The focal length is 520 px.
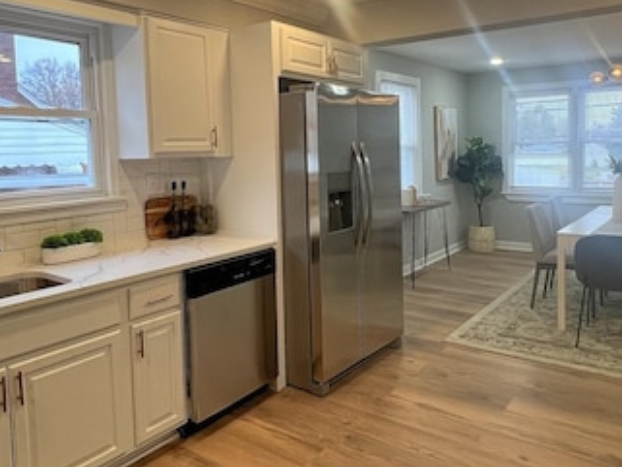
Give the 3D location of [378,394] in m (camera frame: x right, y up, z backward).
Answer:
(0.42, -0.93, -3.16)

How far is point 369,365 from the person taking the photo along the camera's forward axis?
3554 mm

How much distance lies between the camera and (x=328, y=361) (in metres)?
3.18

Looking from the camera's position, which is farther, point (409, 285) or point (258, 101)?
point (409, 285)

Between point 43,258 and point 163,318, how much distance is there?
0.66m

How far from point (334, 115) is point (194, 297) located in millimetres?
1282

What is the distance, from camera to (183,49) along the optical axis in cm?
295

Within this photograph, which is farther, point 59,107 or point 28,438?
point 59,107

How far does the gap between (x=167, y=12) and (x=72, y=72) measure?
612mm

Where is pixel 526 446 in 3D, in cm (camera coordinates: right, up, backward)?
(106, -102, -254)

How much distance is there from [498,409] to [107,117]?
2.73m

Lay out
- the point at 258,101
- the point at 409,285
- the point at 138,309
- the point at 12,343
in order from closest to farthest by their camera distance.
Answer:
the point at 12,343
the point at 138,309
the point at 258,101
the point at 409,285

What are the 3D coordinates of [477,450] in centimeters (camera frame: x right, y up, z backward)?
(82, -103, -254)

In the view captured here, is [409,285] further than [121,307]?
Yes

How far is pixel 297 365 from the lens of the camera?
129 inches

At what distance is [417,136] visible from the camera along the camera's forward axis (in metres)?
5.81

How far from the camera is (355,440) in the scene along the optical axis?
2.71m

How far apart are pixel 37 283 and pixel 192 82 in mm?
1322

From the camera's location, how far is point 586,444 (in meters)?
2.51

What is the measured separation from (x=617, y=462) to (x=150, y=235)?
2714 mm

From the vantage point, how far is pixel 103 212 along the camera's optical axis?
118 inches

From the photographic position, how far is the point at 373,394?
3163mm

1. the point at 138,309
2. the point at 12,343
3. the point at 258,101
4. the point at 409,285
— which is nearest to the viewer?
the point at 12,343
